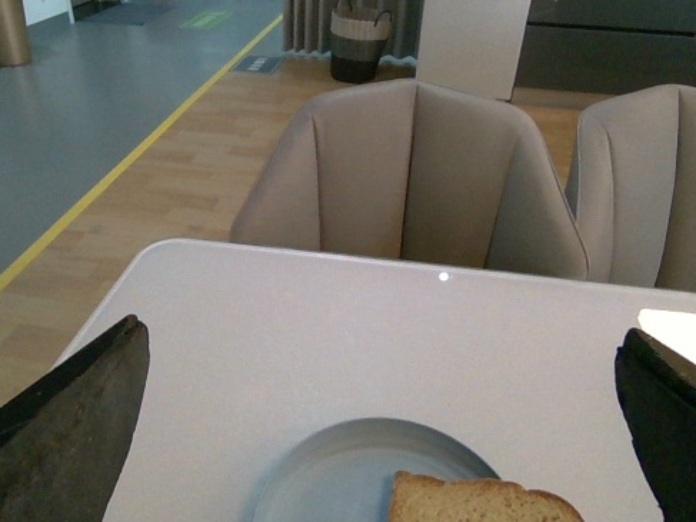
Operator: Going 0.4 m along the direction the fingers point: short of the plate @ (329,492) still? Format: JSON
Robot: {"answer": false}
